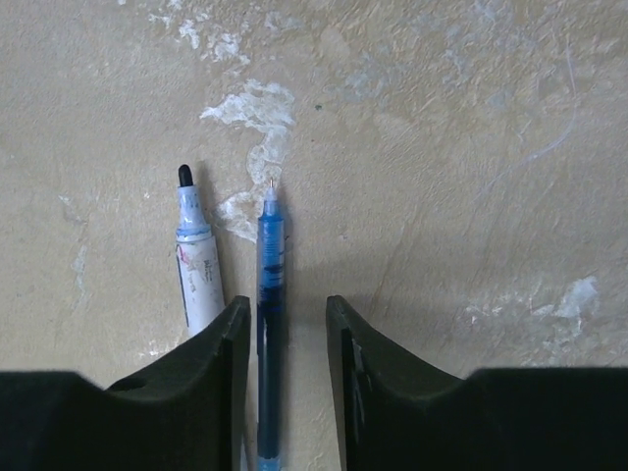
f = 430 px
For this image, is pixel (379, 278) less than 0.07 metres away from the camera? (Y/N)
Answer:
N.
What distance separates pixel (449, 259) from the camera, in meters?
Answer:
0.147
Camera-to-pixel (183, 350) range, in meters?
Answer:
0.094
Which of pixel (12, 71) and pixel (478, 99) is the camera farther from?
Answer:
pixel (12, 71)
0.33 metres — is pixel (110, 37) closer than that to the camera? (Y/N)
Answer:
Y.
